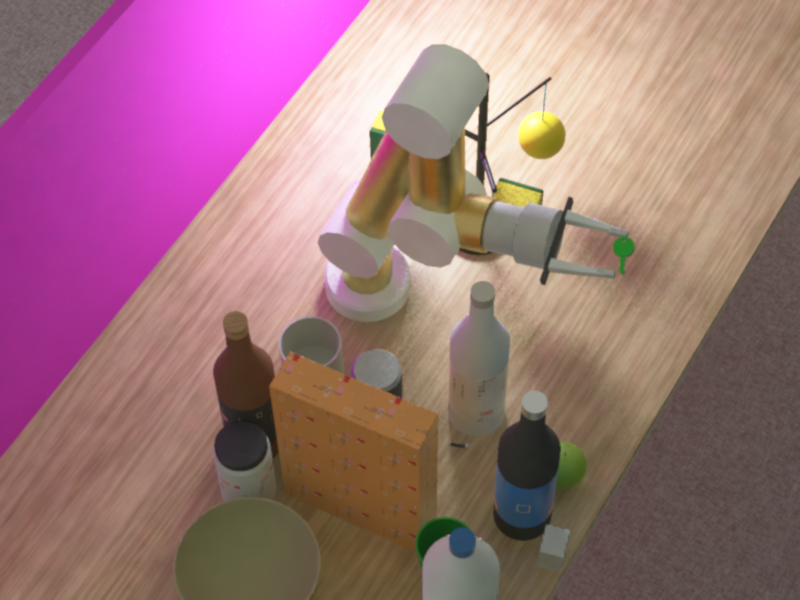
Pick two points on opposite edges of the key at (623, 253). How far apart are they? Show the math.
Actual size: about 4.6 cm
Opposite edges: (623, 237), (623, 273)
Apparent size = 273 - 237 = 36 px
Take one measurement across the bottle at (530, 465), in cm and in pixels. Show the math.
Actual size: about 7.5 cm
Opposite edges: (497, 463), (558, 468)
Apparent size = sqrt((558 - 497)^2 + (468 - 463)^2) = 61 px
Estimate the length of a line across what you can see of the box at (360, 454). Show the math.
Actual size: about 21.9 cm
Opposite edges: (274, 417), (436, 487)
Apparent size = sqrt((436 - 274)^2 + (487 - 417)^2) = 176 px
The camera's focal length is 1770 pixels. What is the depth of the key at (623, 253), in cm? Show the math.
Depth = focal length * actual size / apparent size = 1770 * 4.6 / 36 = 226.2 cm
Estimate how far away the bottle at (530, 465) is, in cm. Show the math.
Depth = focal length * actual size / apparent size = 1770 * 7.5 / 61 = 217.6 cm
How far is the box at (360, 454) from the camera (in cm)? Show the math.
Depth = focal length * actual size / apparent size = 1770 * 21.9 / 176 = 220.2 cm
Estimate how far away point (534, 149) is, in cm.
245.8
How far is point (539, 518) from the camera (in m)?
2.242
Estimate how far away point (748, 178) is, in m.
2.593
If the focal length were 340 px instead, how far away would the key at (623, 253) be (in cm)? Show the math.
Depth = focal length * actual size / apparent size = 340 * 4.6 / 36 = 43.4 cm
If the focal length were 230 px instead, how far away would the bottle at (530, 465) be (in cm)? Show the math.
Depth = focal length * actual size / apparent size = 230 * 7.5 / 61 = 28.3 cm
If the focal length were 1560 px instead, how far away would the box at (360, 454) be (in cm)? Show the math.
Depth = focal length * actual size / apparent size = 1560 * 21.9 / 176 = 194.1 cm
